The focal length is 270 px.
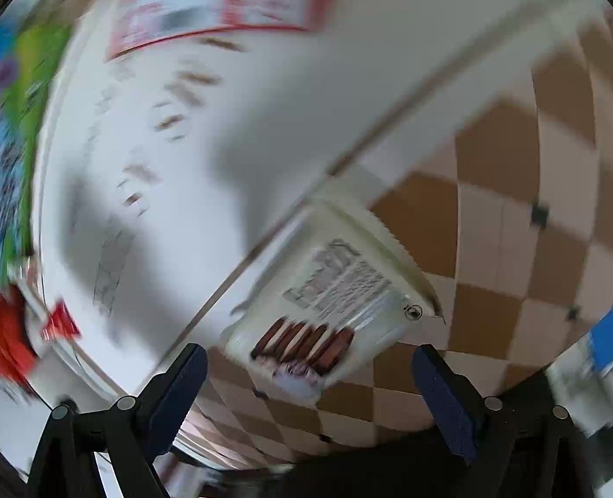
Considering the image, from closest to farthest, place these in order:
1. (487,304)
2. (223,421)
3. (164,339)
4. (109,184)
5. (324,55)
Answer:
(324,55), (487,304), (109,184), (164,339), (223,421)

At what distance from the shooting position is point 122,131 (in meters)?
0.145

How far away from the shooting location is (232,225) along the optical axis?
15.2 centimetres

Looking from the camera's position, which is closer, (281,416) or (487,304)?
(487,304)

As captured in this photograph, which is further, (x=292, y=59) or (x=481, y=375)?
(x=481, y=375)

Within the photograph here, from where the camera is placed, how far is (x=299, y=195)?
0.445 feet

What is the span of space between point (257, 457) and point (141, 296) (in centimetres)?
27.2

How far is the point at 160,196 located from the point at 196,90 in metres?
0.074

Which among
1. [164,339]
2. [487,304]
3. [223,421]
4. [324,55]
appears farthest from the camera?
[223,421]

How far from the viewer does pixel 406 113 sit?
0.106 meters

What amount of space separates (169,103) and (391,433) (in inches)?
12.20

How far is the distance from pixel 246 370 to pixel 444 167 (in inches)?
8.01

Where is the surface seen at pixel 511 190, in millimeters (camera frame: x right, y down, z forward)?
(102, -32, 103)

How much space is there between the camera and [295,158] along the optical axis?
0.128 m

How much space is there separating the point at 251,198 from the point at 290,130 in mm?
43

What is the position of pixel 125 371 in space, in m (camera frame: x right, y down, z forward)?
(-0.263, 0.169, 0.292)

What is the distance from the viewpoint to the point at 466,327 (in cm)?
13.8

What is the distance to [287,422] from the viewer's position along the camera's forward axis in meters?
0.222

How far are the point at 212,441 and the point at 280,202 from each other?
0.372 m

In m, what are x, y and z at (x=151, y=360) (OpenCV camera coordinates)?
(-0.177, 0.123, 0.249)

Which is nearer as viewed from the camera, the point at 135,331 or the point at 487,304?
the point at 487,304

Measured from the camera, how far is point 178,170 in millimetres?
147

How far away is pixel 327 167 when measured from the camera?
12.6 cm
